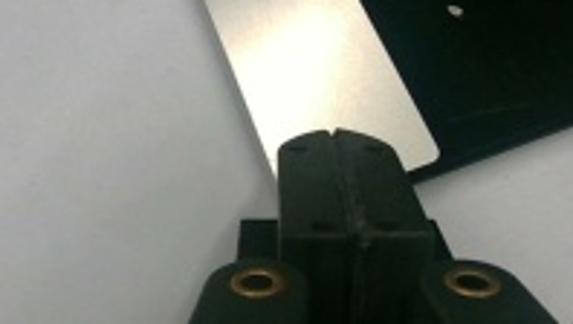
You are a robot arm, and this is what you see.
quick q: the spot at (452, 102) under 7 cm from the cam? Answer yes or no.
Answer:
no
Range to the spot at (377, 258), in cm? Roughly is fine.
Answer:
8 cm or so.
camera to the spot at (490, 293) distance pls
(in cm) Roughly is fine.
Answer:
Approximately 7 cm.
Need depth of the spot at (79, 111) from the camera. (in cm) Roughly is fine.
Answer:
I'd estimate 13 cm.
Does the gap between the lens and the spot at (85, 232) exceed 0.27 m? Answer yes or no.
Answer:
no
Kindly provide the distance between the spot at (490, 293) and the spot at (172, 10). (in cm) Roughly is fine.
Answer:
Best guess: 9 cm.
